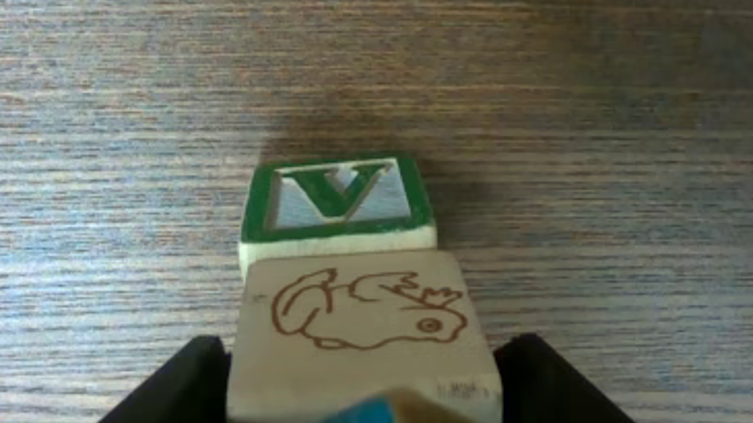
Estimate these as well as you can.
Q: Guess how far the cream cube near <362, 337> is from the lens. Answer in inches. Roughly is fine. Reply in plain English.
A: The cream cube near <362, 337> sits about 3 inches away.
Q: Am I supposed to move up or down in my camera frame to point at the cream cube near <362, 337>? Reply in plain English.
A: The answer is up.
